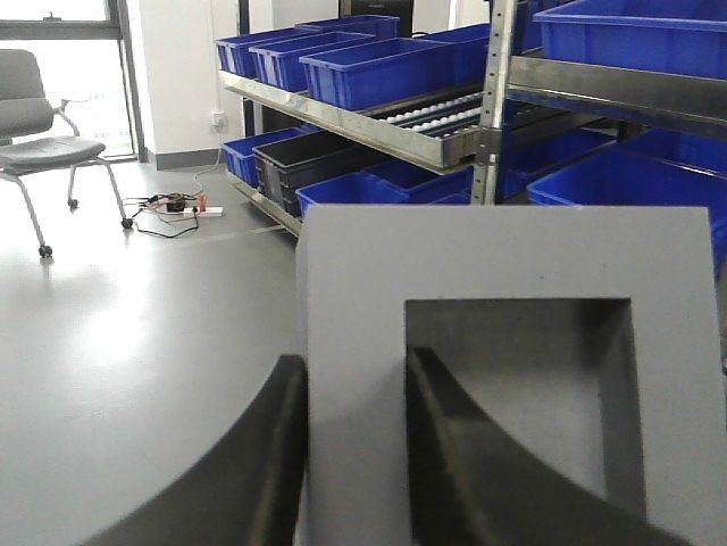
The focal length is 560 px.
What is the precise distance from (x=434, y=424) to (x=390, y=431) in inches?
0.95

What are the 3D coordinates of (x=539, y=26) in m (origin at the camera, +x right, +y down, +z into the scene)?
(0.474, -0.561, 1.422)

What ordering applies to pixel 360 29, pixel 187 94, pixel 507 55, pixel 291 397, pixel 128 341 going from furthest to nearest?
1. pixel 187 94
2. pixel 360 29
3. pixel 128 341
4. pixel 507 55
5. pixel 291 397

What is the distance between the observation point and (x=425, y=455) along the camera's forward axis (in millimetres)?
97

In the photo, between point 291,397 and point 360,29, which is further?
point 360,29

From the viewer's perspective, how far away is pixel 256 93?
8.709ft

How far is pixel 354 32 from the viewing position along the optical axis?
2907 millimetres

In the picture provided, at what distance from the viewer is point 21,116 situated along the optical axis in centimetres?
285.2

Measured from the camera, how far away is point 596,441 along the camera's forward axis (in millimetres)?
127

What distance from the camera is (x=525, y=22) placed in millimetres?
1393

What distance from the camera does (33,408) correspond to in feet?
5.431

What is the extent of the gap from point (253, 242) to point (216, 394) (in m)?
1.184

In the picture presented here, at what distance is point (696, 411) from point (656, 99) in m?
1.182

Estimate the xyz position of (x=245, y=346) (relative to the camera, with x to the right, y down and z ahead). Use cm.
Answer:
(-36.5, 33.9, 197.1)

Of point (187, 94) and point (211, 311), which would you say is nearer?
point (211, 311)

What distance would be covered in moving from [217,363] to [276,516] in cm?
189.0

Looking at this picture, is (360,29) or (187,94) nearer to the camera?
(360,29)

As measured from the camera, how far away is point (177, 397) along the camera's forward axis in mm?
1713

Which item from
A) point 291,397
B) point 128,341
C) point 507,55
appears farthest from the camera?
point 128,341

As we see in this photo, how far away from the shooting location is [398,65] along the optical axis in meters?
1.943

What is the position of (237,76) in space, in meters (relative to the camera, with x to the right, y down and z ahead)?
(-0.558, -0.859, 2.801)

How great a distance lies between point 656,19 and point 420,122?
843 millimetres

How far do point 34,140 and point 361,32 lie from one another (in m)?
1.771
